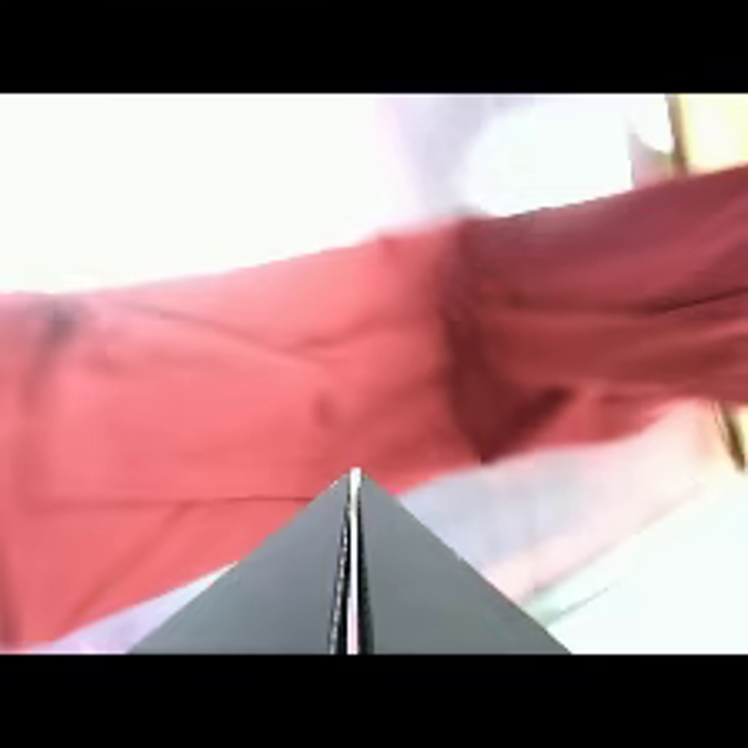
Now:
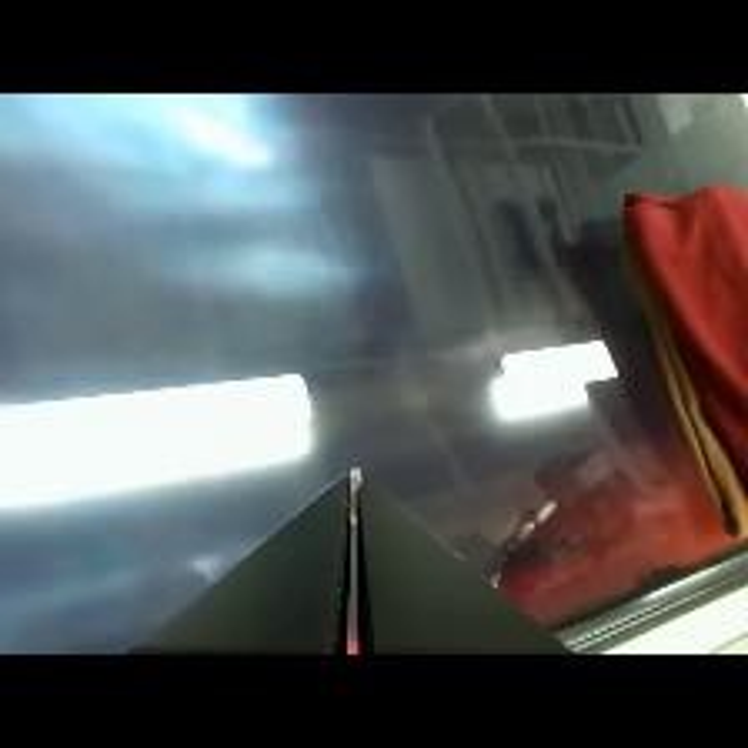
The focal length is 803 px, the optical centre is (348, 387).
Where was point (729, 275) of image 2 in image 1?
out of view
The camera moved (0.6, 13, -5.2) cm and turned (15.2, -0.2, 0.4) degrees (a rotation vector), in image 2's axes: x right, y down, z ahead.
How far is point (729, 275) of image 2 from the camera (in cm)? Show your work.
Match in image 1: out of view, so can't triangulate
Estimated depth ≈ 81.2 cm
